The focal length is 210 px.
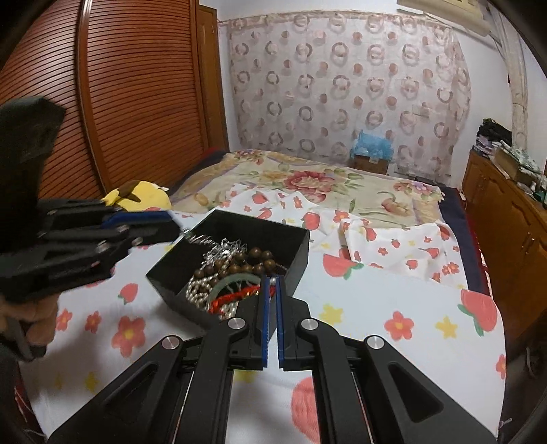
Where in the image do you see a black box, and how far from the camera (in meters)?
(297, 266), 0.205 meters

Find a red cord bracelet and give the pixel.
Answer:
(236, 296)

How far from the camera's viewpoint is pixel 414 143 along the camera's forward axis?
1.434 m

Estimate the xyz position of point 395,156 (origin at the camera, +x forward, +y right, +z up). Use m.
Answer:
(1.603, 1.122, 0.674)

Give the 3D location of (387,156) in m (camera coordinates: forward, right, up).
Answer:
(1.531, 0.980, 0.635)

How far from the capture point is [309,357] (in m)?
0.067

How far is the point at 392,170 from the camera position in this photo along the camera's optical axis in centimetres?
168.2

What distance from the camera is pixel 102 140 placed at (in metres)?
0.599

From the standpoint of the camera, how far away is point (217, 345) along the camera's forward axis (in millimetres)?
65

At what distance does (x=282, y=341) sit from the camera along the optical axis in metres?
0.075

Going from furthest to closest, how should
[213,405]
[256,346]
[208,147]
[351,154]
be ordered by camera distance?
[351,154]
[208,147]
[256,346]
[213,405]

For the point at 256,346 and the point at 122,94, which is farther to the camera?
the point at 122,94

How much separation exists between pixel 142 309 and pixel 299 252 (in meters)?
0.203

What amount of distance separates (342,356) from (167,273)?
204mm

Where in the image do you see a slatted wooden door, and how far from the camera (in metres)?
(119, 102), 0.603 metres

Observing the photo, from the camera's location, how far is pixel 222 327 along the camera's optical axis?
75mm

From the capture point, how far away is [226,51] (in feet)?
5.127

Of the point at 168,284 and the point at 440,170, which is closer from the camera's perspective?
the point at 168,284

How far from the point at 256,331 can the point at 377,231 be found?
70.9 cm

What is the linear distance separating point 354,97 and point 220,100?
1324mm

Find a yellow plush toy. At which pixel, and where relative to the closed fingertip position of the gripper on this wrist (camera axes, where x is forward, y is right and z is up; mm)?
(136, 196), offset (478, -464, 152)
